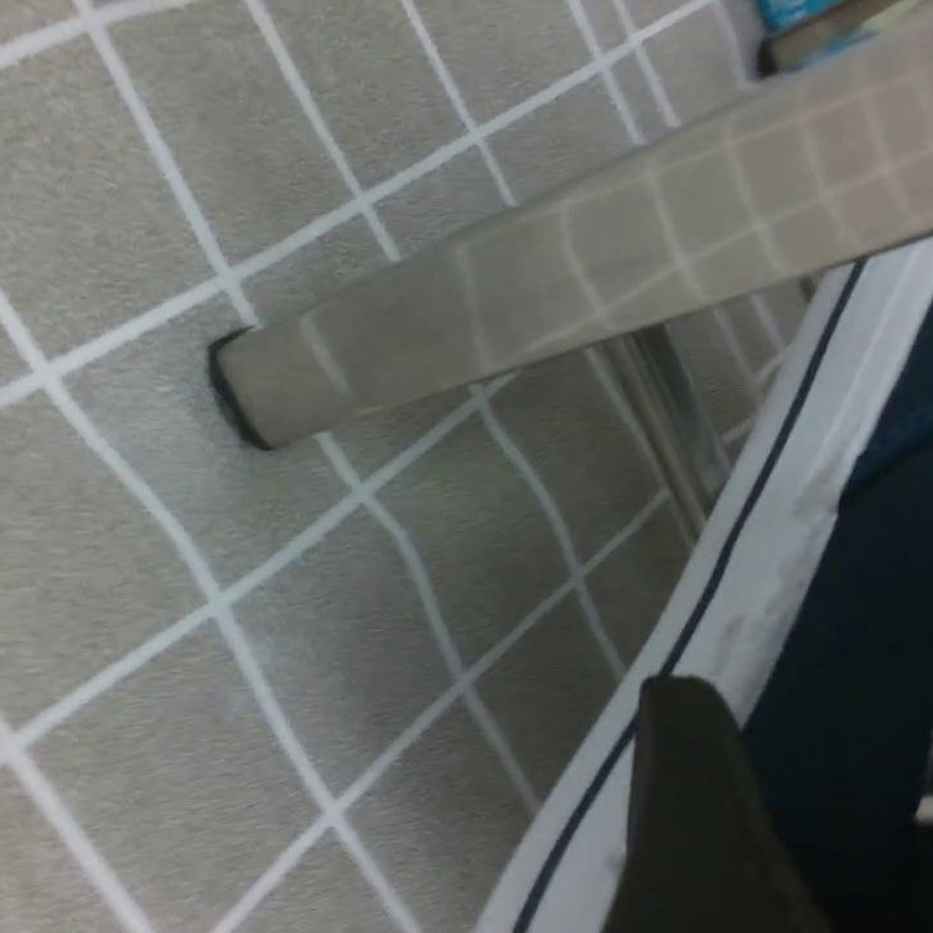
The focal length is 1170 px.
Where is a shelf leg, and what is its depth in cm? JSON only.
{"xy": [608, 259], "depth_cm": 13.9}
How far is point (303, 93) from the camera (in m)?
0.233
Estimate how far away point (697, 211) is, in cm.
12.9
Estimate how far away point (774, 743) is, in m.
0.140
